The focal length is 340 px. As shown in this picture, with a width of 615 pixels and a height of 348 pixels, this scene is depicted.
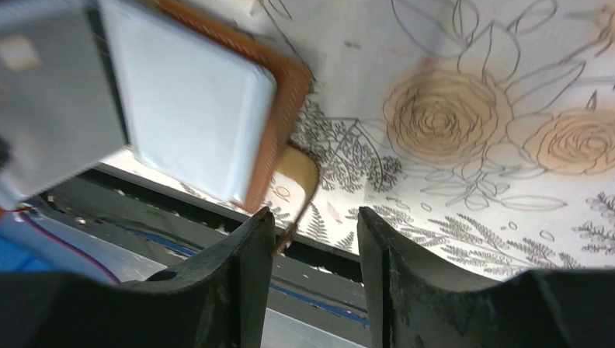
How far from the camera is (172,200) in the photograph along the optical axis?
0.797 feet

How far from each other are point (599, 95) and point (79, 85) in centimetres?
17.5

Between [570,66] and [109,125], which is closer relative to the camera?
[570,66]

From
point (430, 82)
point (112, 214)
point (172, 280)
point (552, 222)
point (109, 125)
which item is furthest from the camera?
point (112, 214)

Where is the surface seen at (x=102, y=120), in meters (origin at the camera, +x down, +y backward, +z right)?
(-0.024, -0.153, -0.092)

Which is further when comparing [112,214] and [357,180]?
[112,214]

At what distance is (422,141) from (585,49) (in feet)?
0.171

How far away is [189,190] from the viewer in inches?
8.47

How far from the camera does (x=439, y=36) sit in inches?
3.63

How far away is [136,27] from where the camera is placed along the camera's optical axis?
0.118 metres

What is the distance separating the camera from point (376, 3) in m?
0.092

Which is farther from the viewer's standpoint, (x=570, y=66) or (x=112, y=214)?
(x=112, y=214)

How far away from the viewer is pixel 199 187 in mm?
176

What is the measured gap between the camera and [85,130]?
0.149 meters

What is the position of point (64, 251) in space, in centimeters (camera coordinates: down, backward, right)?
(11.1, -49.0, -35.0)

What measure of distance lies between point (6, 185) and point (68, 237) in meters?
0.332

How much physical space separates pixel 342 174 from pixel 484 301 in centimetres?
11.0

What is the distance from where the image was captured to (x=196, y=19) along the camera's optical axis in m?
0.115

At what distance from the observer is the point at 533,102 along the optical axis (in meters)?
0.095

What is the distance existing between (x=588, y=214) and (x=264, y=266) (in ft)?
0.386

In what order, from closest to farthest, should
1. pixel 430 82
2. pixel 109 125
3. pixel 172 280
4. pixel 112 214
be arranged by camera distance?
1. pixel 172 280
2. pixel 430 82
3. pixel 109 125
4. pixel 112 214

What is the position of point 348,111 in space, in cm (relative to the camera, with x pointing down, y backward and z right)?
(-2.3, -12.3, 1.5)

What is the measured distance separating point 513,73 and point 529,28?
0.013m
